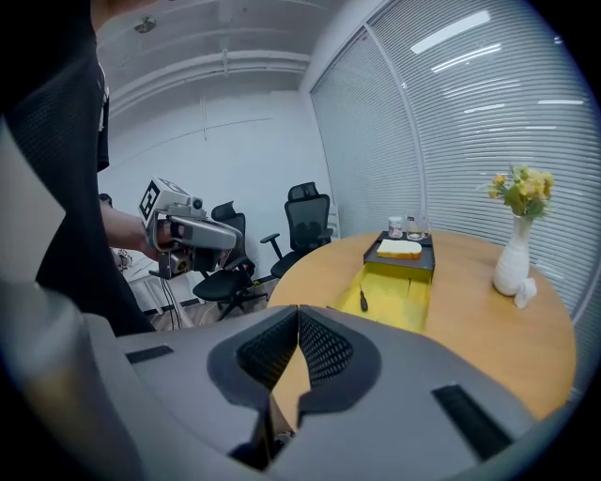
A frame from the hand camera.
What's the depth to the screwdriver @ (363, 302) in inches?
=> 12.3
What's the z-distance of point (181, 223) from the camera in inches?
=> 6.4
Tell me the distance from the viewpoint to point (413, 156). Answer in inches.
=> 27.2
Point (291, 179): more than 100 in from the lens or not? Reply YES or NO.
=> NO
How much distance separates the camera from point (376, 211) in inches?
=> 45.5
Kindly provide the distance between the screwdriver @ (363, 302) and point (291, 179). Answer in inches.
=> 65.4
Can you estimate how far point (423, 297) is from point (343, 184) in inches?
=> 56.0
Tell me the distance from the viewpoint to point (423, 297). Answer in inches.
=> 10.8
